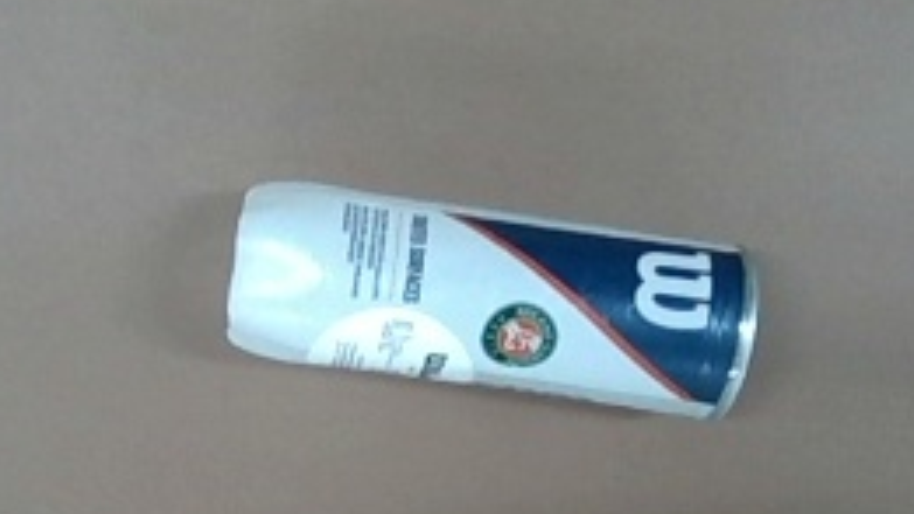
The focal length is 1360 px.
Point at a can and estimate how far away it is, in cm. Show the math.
Pixel: (372, 284)
Edges: (236, 263), (756, 337)
Apparent size = √((756 − 236)² + (337 − 263)²) = 525 px
Actual size ≈ 21.0 cm
Distance = focal length × actual size ÷ apparent size = 1360 × 21.0 ÷ 525 = 54.4 cm
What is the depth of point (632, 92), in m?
0.608
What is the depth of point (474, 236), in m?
0.550
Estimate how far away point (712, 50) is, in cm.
60.7
